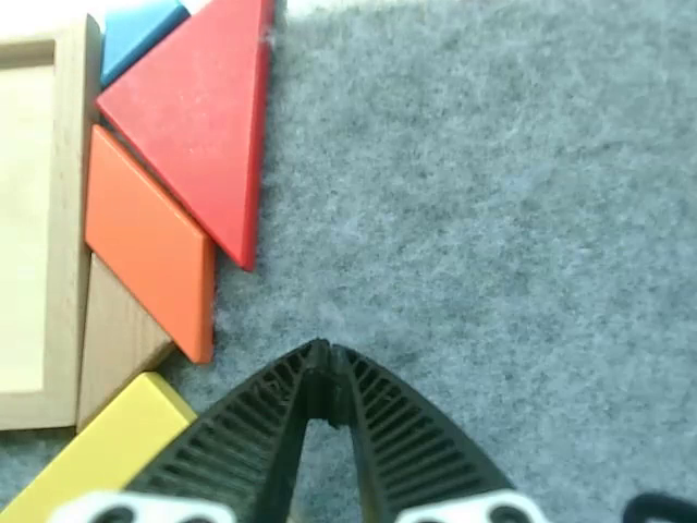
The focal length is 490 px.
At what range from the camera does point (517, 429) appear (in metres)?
0.132

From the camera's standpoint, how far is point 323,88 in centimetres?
15.0

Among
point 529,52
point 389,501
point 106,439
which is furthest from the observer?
point 529,52

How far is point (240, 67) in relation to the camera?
143 millimetres

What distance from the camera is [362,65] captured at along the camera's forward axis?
0.493 feet

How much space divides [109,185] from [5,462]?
83mm

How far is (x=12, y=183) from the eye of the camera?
0.147 meters

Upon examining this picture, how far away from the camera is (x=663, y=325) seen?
13.5cm

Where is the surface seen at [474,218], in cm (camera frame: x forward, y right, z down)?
(14.2, 3.3, -1.2)

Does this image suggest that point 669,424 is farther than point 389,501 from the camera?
Yes

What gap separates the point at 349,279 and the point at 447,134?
5.2 centimetres

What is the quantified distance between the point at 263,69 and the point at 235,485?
0.113 m

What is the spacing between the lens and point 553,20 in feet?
0.492

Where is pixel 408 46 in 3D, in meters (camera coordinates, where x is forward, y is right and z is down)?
(0.151, 0.015, -0.066)

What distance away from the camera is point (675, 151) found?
14.2 cm

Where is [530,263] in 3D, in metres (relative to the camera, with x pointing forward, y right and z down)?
(0.139, 0.048, 0.000)

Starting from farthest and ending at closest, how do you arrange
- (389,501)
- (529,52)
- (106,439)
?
(529,52)
(106,439)
(389,501)

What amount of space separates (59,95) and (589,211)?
0.157 meters

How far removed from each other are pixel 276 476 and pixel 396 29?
0.425 ft

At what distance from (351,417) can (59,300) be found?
0.087m

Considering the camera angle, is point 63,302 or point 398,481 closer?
point 398,481

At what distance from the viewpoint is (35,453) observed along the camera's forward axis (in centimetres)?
13.6
